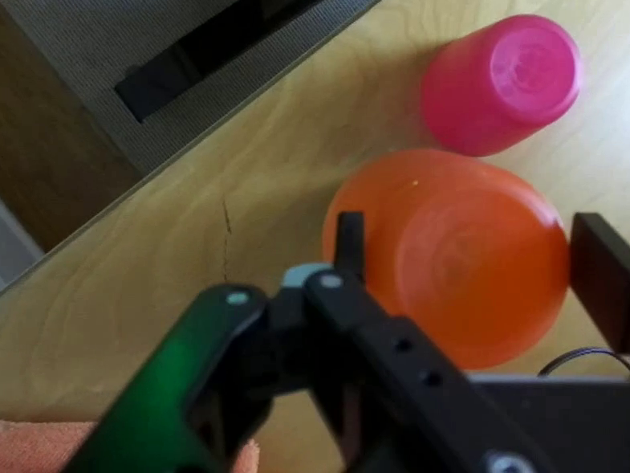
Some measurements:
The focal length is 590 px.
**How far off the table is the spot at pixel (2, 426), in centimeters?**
About 1.6 cm

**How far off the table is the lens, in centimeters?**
About 36.0 cm

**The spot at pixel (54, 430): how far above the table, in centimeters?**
About 1.6 cm

